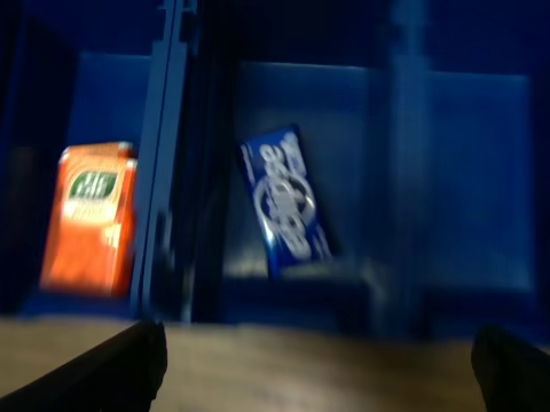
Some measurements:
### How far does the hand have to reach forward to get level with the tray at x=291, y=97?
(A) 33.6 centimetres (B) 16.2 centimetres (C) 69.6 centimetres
B

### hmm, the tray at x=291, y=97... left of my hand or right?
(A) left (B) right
A

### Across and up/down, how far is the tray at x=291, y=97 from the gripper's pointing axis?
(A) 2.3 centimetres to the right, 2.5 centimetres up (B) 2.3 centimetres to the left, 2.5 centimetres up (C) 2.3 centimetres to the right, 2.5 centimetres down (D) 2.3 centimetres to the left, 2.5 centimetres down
B

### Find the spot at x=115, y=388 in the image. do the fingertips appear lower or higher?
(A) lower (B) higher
B

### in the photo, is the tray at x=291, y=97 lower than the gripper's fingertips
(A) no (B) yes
A

